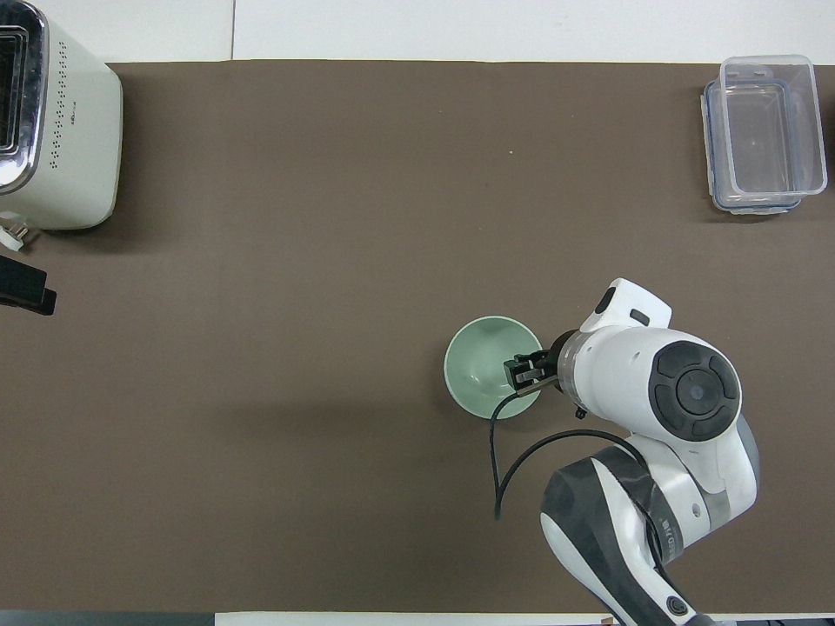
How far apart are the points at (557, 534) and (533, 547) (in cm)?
39.1
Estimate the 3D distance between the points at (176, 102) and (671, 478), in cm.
86.6
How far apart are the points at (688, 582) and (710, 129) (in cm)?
64.2
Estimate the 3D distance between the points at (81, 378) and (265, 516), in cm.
32.9
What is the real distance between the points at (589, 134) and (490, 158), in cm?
15.1
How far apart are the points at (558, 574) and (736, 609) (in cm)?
24.5
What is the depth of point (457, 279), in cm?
86.6
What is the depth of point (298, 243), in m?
0.88
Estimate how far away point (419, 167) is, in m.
0.89
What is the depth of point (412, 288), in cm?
86.5
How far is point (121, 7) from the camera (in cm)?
92.0
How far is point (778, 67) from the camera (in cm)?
89.3
